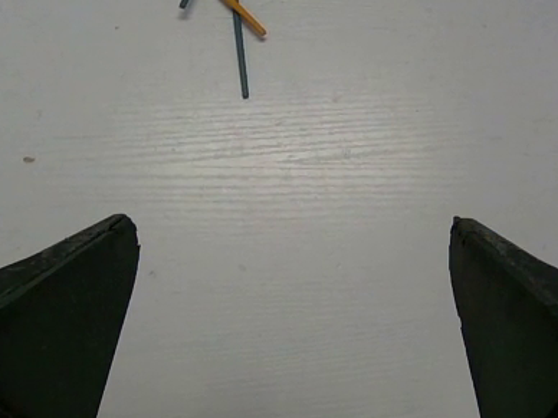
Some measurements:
point (x=117, y=46) depth from viewpoint (mm) ... 369
depth at point (x=472, y=405) (mm) ... 351
point (x=262, y=6) z distance from camera (mm) ... 378
sensor-to-point (x=45, y=124) distance (mm) ... 360
3D dist point (x=262, y=6) to point (x=45, y=124) (mm) ... 161
viewer distance to point (x=430, y=19) (mm) ... 383
sensor-to-point (x=502, y=115) distance (mm) ... 377
estimated 3D distance, point (x=120, y=174) to point (x=430, y=19) (mm) ... 235
